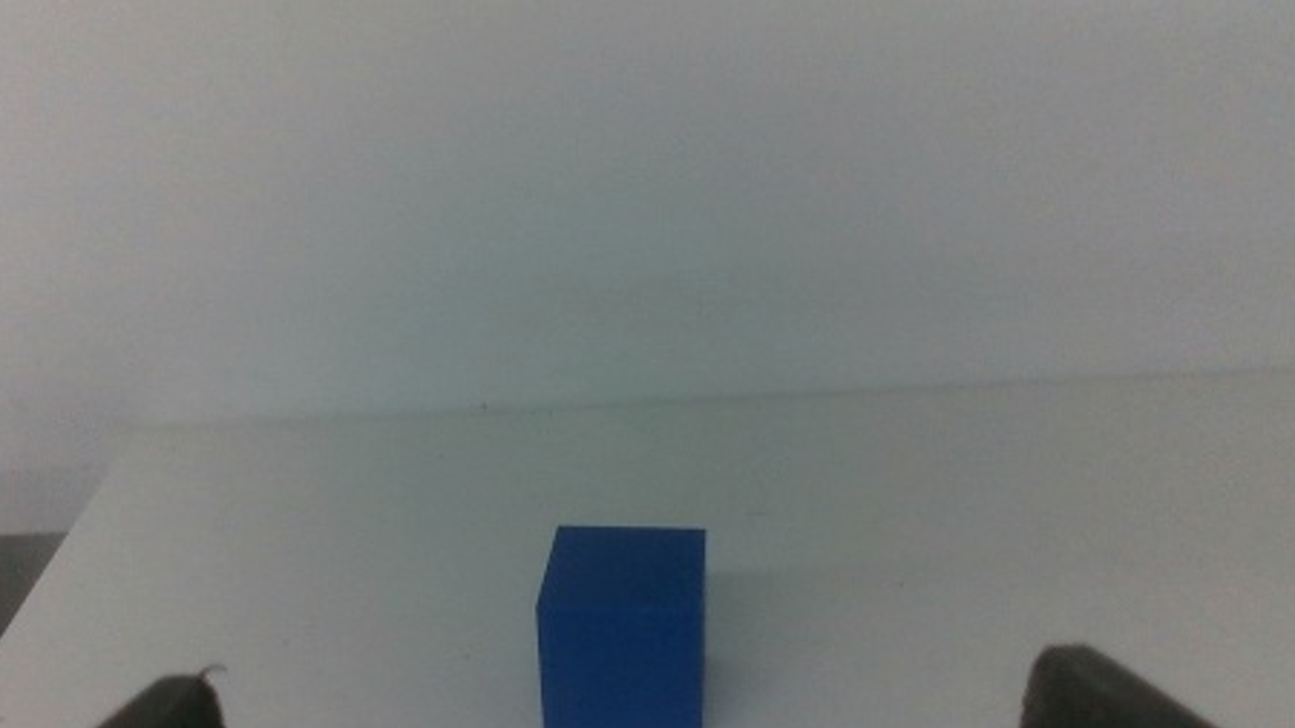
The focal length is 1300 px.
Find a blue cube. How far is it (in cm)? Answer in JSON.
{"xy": [625, 634], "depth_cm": 39.5}
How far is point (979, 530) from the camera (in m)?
0.521
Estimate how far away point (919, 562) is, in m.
0.501
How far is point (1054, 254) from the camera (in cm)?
61.2
